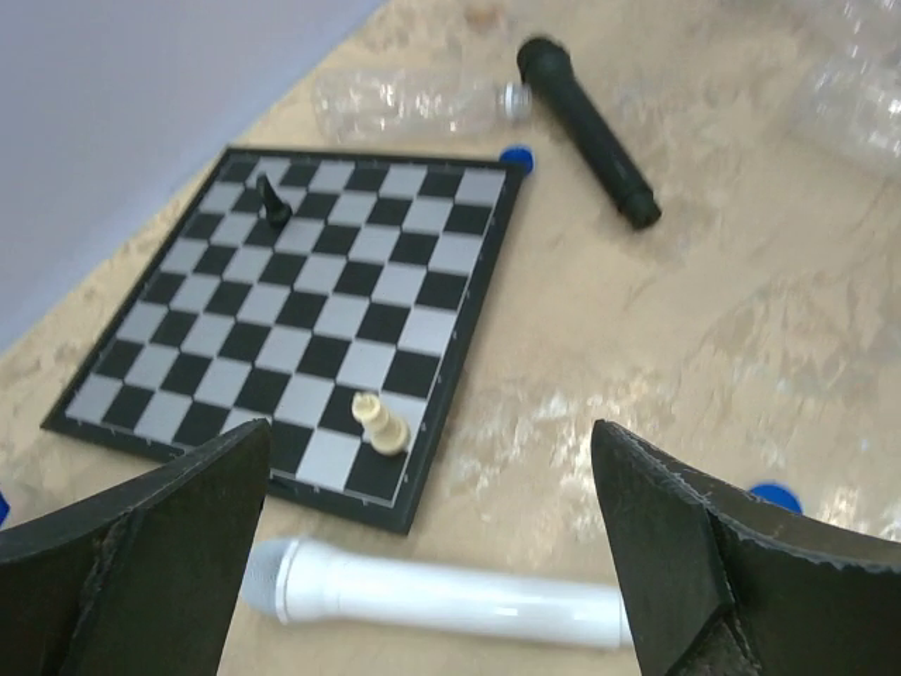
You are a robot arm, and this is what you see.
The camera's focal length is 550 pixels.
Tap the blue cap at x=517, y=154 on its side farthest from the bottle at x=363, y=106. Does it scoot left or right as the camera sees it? left
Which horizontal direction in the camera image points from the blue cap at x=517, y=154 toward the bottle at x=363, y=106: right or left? left
